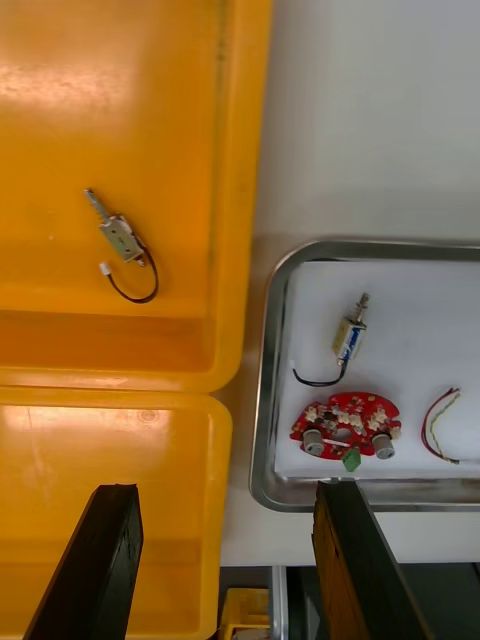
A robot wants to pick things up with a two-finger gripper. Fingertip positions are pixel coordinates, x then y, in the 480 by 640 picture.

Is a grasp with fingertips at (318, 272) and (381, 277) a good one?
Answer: No

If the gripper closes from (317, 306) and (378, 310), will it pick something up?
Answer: No

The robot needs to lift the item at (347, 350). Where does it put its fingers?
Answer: [[322, 336], [368, 342]]

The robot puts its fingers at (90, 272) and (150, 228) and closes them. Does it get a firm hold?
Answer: Yes

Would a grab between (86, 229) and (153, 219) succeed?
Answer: Yes

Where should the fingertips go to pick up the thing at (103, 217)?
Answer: [[84, 264], [156, 233]]

